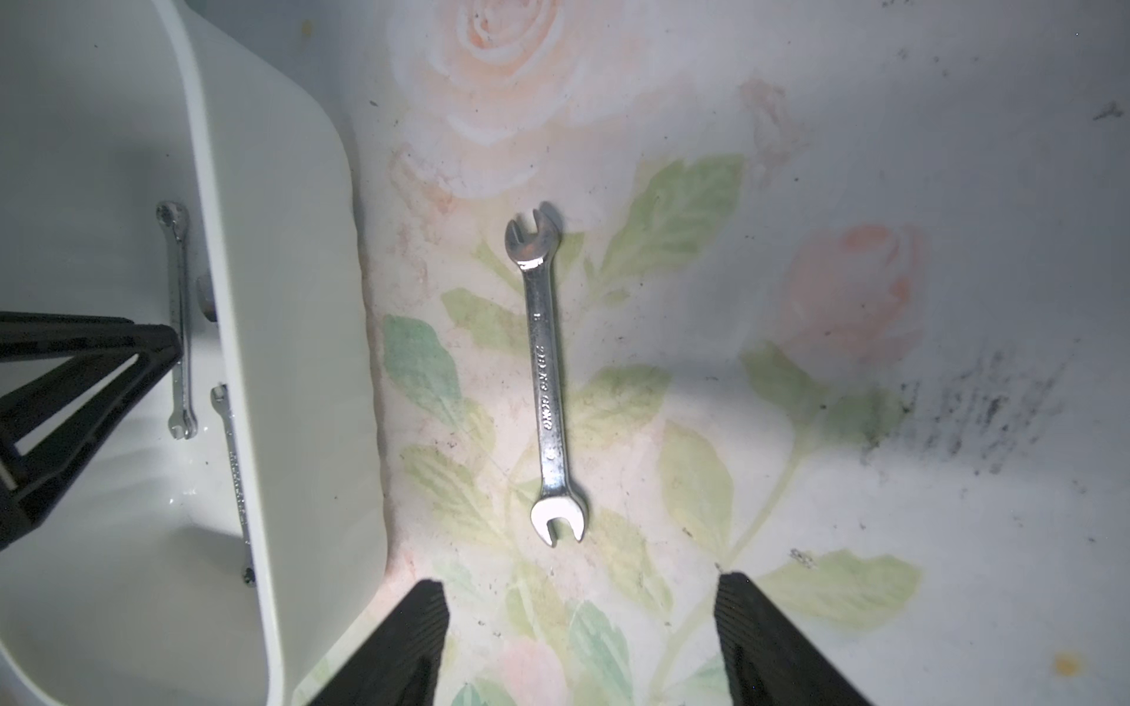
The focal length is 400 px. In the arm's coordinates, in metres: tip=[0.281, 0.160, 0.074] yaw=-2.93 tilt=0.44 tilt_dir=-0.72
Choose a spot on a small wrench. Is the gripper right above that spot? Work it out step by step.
Small wrench: pixel (531, 251)
Where the gripper would land: (612, 479)
Offset right in the image: about -0.030 m
Offset up in the image: about 0.082 m
Image right, in the arm's axes = (cos(yaw), sin(yaw)) = (cos(-2.93), sin(-2.93)) = (-0.978, -0.210)
Image up, in the arm's axes = (-sin(yaw), cos(yaw)) = (0.210, -0.978)
Move = offset right * image right + offset up * image up = -0.030 * (-0.978, -0.210) + 0.082 * (0.210, -0.978) = (0.047, -0.074) m
Target = tip + move = (0.281, 0.160) + (0.047, -0.074) = (0.328, 0.086) m
Length of the move = sqrt(0.047^2 + (-0.074)^2) = 0.088 m
Lined up (within 0.02 m)? 0.088 >= 0.02, so no
